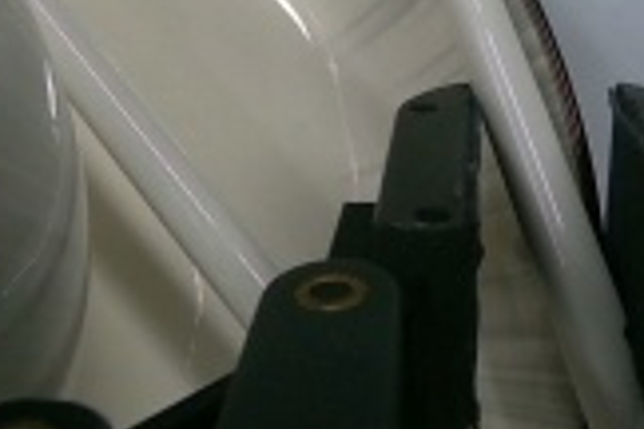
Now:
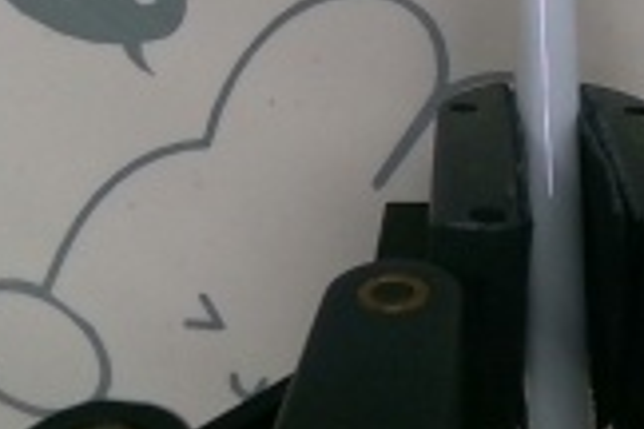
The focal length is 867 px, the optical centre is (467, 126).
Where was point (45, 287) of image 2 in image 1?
out of view
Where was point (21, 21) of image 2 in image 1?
out of view
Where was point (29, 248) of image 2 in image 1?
out of view
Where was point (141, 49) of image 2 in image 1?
out of view
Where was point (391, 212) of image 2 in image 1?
on the gripper
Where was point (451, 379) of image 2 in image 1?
on the gripper
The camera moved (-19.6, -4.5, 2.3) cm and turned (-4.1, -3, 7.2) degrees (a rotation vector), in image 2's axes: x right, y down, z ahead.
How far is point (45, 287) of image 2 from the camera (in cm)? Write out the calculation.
In image 1: out of view, so can't triangulate
Depth: about 10.9 cm
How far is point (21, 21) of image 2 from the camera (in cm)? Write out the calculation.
In image 1: out of view, so can't triangulate
Depth: about 11.6 cm
